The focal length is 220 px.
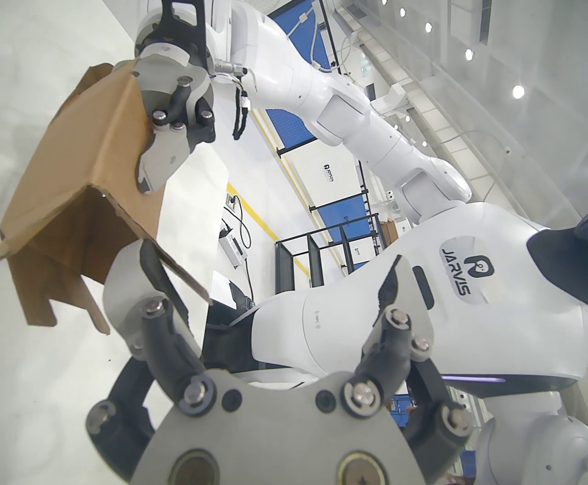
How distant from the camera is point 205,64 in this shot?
198 mm

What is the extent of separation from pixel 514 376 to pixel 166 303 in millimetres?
402

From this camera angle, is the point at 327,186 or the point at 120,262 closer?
the point at 120,262

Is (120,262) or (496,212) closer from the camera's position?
(120,262)

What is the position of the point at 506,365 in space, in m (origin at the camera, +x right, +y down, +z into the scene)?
(0.281, 0.148, 0.249)

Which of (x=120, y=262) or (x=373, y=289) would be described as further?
(x=373, y=289)

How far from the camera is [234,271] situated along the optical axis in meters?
1.627

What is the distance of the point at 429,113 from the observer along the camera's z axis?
427.7 cm

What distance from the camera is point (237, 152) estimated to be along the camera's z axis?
7.082 feet

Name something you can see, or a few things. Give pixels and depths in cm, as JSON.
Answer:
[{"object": "carton", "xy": [78, 170], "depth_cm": 8.3}]

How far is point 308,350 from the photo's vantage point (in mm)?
488

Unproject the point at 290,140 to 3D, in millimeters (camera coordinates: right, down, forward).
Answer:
(133, -1522, 3155)

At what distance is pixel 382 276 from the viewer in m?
0.415

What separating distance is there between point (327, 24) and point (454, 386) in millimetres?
3185

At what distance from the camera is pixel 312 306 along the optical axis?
1.700ft

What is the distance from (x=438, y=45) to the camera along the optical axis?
3665mm

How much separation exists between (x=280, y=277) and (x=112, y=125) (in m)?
2.138

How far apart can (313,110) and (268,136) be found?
114.33 inches
